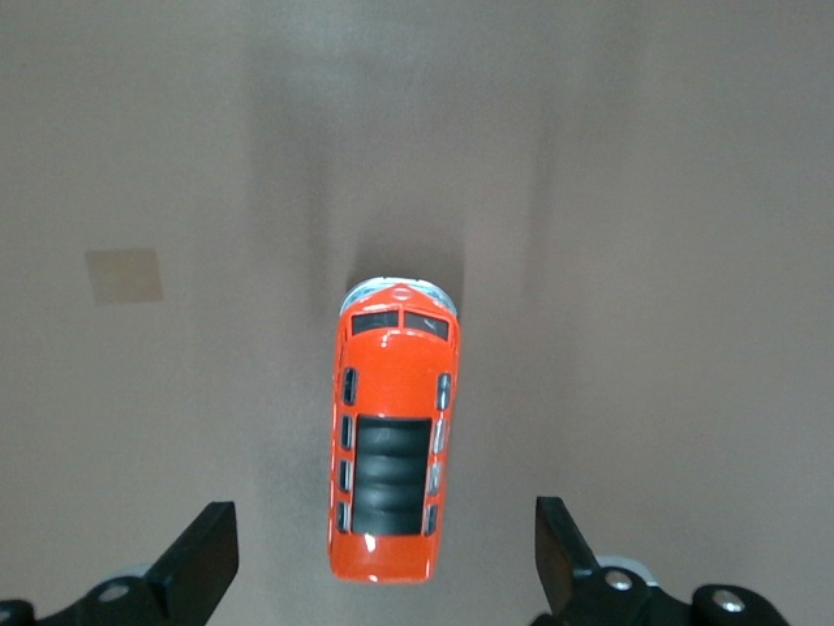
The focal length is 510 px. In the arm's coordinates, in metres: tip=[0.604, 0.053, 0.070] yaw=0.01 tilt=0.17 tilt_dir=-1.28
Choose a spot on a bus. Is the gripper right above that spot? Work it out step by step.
Bus: pixel (391, 444)
Going straight down, the gripper lands at: (390, 470)
Gap right in the image ≈ 0.001 m
Gap up in the image ≈ 0.011 m
Image right, in the arm's axes = (cos(yaw), sin(yaw)) = (cos(0.01), sin(0.01)) = (1.000, 0.010)
Image up, in the arm's axes = (-sin(yaw), cos(yaw)) = (-0.010, 1.000)
Move = gap right · image right + gap up · image up = 0.001 · (1.000, 0.010) + 0.011 · (-0.010, 1.000) = (0.001, 0.011) m
Target = tip + move = (0.604, 0.053) + (0.001, 0.011) = (0.605, 0.064) m
Distance to move = √(0.001² + 0.011²) = 0.011 m
Lined up (within 0.02 m)? 0.011 < 0.02, so yes
